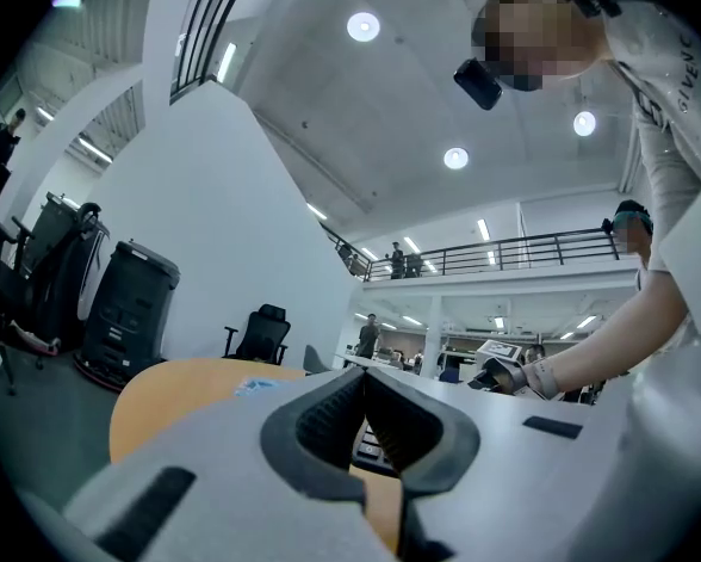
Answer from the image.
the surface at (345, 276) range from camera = 3.3m
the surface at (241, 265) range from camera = 2.0m
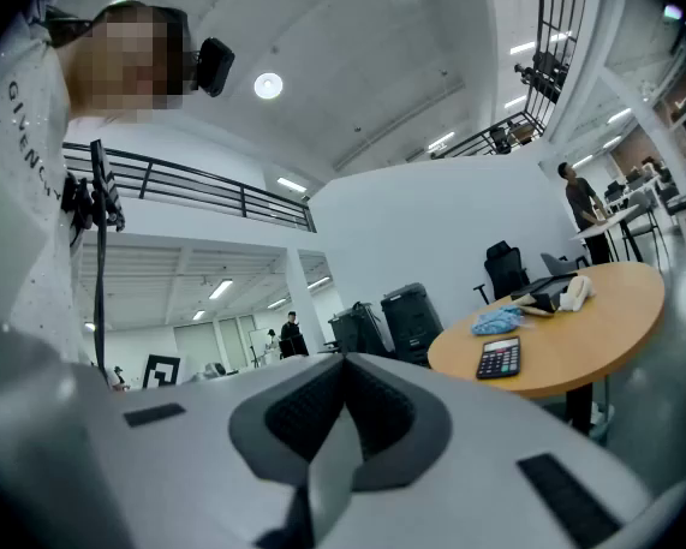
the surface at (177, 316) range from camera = 3.7m
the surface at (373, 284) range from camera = 3.0m
